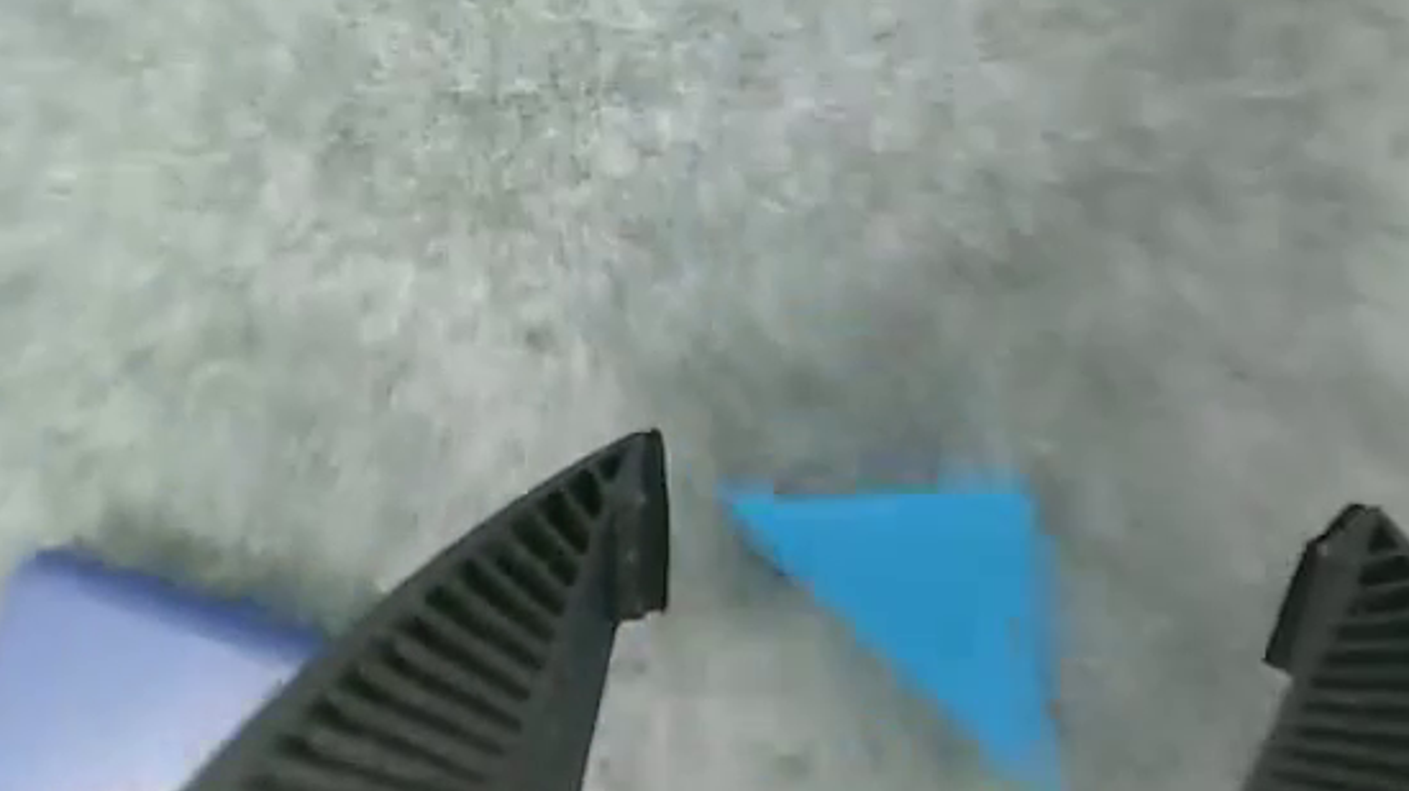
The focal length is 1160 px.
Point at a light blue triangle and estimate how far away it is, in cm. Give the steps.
Position in the image: (926, 602)
Opposite edges: (881, 658), (1027, 497)
Apparent span = √((1027 - 881)² + (658 - 497)²) = 217 px
Physical span ≈ 2.5 cm
Depth = focal length × physical span / apparent span = 1160 × 2.5 / 217 = 13.4 cm
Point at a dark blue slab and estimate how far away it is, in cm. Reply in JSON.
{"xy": [70, 715], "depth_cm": 12.7}
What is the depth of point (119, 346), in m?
0.138
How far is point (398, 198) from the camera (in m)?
0.141
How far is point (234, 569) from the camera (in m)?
0.136
